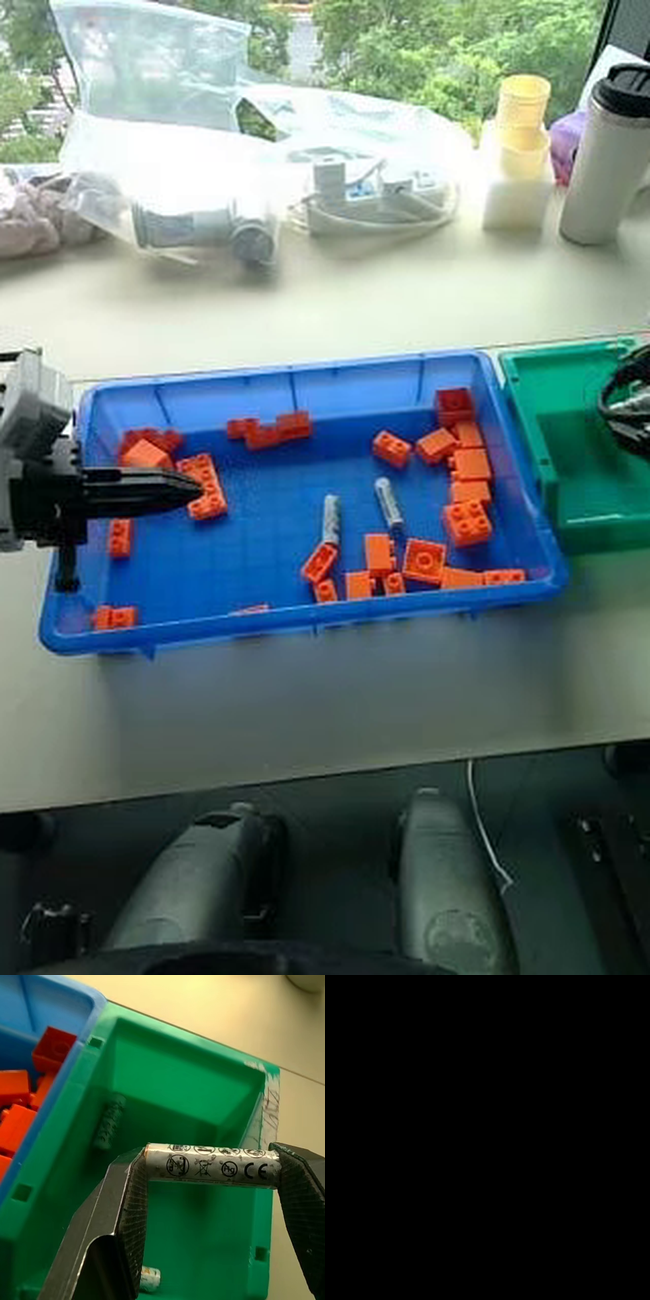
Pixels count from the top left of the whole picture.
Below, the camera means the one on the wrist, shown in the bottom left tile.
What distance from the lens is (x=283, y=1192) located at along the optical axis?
8.5 cm

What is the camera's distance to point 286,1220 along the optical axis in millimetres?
81

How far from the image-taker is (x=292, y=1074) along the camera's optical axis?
0.28 meters

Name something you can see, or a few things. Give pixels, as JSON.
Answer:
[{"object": "green bin", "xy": [189, 1090]}]

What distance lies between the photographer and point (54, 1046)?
0.615 feet

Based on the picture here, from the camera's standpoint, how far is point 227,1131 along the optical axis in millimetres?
209

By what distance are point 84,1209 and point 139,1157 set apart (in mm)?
26

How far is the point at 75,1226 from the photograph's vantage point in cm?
6.2

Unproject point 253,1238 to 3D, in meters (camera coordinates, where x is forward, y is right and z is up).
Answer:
(0.124, 0.043, -0.048)

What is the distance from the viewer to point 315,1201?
0.06 metres

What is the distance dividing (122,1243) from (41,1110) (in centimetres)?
9.1

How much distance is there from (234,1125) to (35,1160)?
0.14 metres

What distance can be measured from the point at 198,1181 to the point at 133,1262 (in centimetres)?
3.6

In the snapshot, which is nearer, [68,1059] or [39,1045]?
[68,1059]

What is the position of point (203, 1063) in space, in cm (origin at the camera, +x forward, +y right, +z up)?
(17.1, 2.7, 4.8)

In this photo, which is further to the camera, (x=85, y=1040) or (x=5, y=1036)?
(x=5, y=1036)

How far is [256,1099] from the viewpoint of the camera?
0.553 feet

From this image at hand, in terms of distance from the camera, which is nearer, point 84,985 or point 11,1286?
point 11,1286
